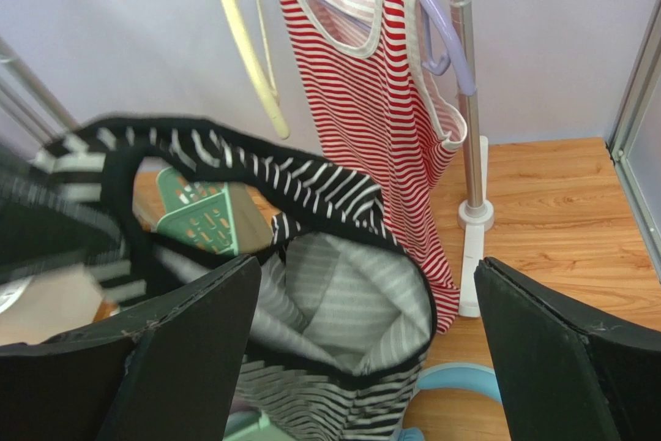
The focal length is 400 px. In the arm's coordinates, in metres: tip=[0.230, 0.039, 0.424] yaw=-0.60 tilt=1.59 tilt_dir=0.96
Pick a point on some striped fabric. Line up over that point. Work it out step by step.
Striped fabric: pixel (392, 130)
Where the gripper would land: (405, 379)
Offset right in the picture ≈ 0.003 m
Offset up in the picture ≈ 0.241 m
Picture right, in the arm's axes = (cos(yaw), sin(yaw)) = (cos(-0.60), sin(-0.60)) = (0.825, -0.565)
Picture up, in the arm's axes = (-sin(yaw), cos(yaw)) = (0.565, 0.825)
Move = offset right · picture right + offset up · picture up = 0.003 · (0.825, -0.565) + 0.241 · (0.565, 0.825) = (0.139, 0.197) m
Goal = tip + move = (0.230, 0.039) + (0.139, 0.197) = (0.369, 0.236) m
Length of the move = √(0.139² + 0.197²) = 0.241 m
Lined up before moving (within 0.02 m)? 0.241 ≥ 0.02, so no
